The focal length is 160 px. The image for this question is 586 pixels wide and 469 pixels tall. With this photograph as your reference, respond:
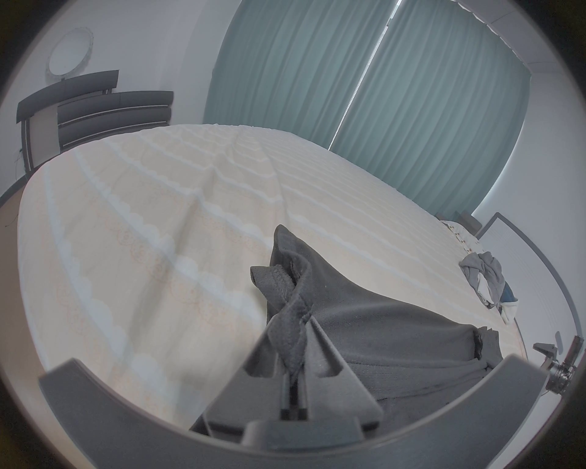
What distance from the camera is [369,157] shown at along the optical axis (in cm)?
131.1

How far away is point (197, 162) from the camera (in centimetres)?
23.4

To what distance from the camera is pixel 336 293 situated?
0.453ft

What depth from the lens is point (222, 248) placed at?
0.459 feet

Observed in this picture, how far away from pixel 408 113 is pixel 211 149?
5.293ft

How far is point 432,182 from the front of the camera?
3.879 feet

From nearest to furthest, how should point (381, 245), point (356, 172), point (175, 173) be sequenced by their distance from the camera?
point (175, 173)
point (381, 245)
point (356, 172)

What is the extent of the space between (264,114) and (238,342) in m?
1.899

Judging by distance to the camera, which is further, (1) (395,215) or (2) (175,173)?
(1) (395,215)

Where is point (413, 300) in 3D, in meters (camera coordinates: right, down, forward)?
(0.177, 0.097, 0.188)

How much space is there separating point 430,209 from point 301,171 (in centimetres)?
168.2

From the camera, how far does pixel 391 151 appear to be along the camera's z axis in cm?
120.9

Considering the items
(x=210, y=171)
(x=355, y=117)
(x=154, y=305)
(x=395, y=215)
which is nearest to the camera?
(x=154, y=305)

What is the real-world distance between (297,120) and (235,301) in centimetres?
171.0

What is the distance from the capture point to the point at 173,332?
0.077m

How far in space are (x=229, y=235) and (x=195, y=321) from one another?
87 mm

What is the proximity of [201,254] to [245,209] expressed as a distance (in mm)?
86

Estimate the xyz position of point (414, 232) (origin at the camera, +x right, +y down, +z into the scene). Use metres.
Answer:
(0.392, -0.009, 0.433)

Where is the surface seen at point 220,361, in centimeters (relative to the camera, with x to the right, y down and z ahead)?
(-4.5, 7.9, 7.7)

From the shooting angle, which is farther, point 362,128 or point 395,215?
point 362,128

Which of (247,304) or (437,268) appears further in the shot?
(437,268)

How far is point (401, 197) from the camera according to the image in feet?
2.928

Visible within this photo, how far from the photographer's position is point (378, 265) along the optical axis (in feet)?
0.716
